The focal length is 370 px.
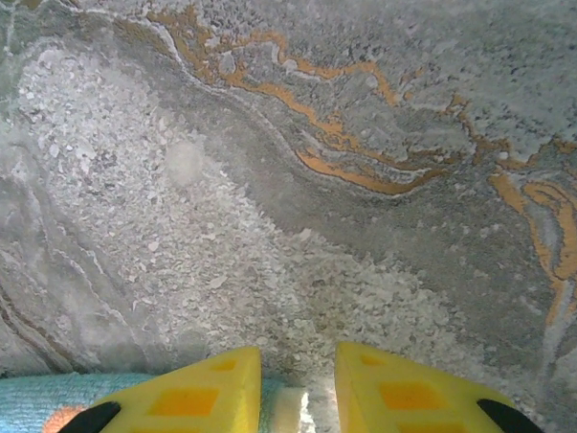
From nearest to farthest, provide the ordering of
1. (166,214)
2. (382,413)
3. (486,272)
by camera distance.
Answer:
1. (382,413)
2. (486,272)
3. (166,214)

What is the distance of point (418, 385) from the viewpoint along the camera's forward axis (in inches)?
2.77

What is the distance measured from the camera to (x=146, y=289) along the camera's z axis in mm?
114

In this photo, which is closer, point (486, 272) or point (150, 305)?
point (486, 272)

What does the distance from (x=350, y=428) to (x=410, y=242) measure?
42 millimetres

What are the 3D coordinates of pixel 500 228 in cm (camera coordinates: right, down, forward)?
(4.7, 0.3, 8.1)

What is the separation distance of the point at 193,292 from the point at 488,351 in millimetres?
78

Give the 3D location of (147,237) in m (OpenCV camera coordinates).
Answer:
(-0.042, 0.006, 0.111)

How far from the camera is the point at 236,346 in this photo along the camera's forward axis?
106 mm

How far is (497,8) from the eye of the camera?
7.6 cm

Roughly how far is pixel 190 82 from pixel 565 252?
9.8 cm

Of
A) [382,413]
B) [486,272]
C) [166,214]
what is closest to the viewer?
[382,413]

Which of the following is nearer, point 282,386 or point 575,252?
point 575,252

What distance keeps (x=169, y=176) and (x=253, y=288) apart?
39 millimetres

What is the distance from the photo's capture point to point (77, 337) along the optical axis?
4.96 inches

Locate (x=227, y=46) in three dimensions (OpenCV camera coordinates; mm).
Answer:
(-16, -43, 96)

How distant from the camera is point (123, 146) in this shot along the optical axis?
110mm

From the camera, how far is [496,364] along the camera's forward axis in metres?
0.085

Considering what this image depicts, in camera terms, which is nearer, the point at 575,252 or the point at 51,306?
the point at 575,252

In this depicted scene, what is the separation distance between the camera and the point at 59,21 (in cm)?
11.2

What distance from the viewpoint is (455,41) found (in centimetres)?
7.9
